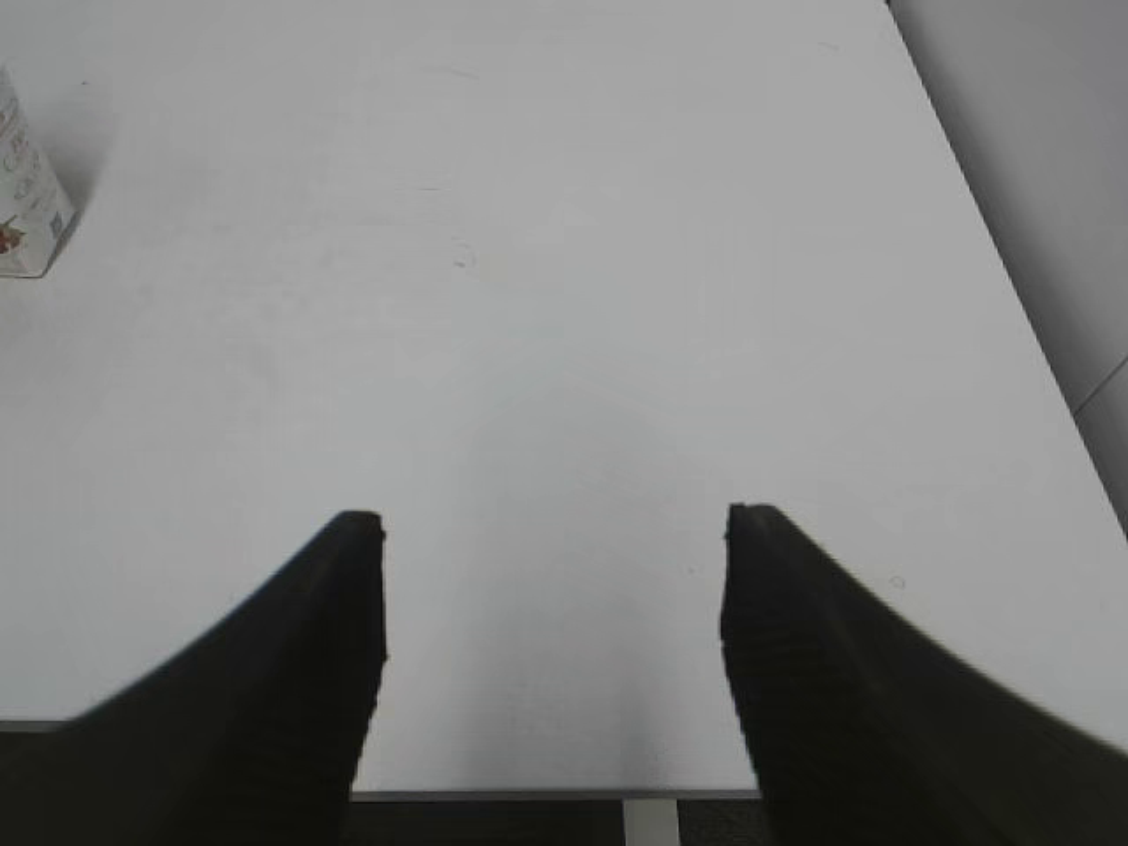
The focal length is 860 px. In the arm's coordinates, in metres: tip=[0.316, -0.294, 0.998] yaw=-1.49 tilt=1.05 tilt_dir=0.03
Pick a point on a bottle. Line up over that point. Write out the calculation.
Bottle: at (22, 196)
Spot straight below the gripper: (492, 840)
Error right in the picture ≈ -0.229 m
Error up in the picture ≈ 0.267 m
Picture right, in the arm's axes = (cos(yaw), sin(yaw)) = (cos(-1.49), sin(-1.49)) = (0.081, -0.997)
Picture up, in the arm's axes = (-sin(yaw), cos(yaw)) = (0.997, 0.081)
Move = error right × picture right + error up × picture up = -0.229 × (0.081, -0.997) + 0.267 × (0.997, 0.081) = (0.248, 0.250) m
Target = tip + move = (0.316, -0.294) + (0.248, 0.250) = (0.564, -0.044) m
Length of the move = √(0.248² + 0.250²) = 0.352 m
Lined up to begin with (within 0.02 m)? 0.352 ≥ 0.02, so no
